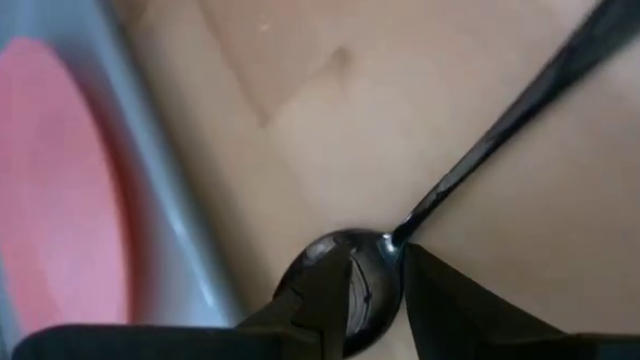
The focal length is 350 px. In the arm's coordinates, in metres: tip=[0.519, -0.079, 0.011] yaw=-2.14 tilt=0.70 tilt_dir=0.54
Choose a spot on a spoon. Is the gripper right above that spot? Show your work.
Spoon: pixel (619, 17)
Going straight down, the gripper lands at: (382, 258)
Gap right in the picture ≈ 0.059 m
Gap up in the picture ≈ 0.060 m
Picture right, in the arm's axes = (cos(yaw), sin(yaw)) = (cos(-2.14), sin(-2.14)) = (-0.539, -0.842)
Picture up, in the arm's axes = (-sin(yaw), cos(yaw)) = (0.842, -0.539)
Move = gap right · picture right + gap up · picture up = 0.059 · (-0.539, -0.842) + 0.060 · (0.842, -0.539) = (0.019, -0.082) m
Target = tip + move = (0.519, -0.079) + (0.019, -0.082) = (0.538, -0.161) m
Distance to move = √(0.019² + (-0.082)²) = 0.084 m
Lined up (within 0.02 m)? 0.084 ≥ 0.02, so no
